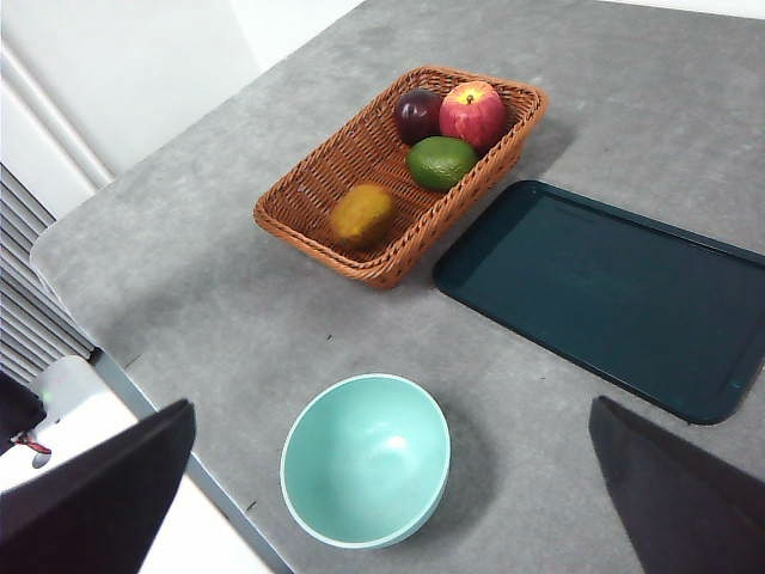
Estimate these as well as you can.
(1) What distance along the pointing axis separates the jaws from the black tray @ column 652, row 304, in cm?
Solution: 30.0cm
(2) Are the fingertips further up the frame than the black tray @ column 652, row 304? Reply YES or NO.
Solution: NO
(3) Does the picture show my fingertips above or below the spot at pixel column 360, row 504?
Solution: Above
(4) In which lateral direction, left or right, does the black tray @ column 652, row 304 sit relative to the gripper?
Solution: Right
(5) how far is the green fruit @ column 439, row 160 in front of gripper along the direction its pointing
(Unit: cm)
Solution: 44.2cm
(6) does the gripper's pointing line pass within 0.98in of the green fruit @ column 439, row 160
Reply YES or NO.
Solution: NO
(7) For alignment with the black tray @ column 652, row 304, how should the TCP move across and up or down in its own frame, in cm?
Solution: 21.1cm to the right, then 10.1cm down
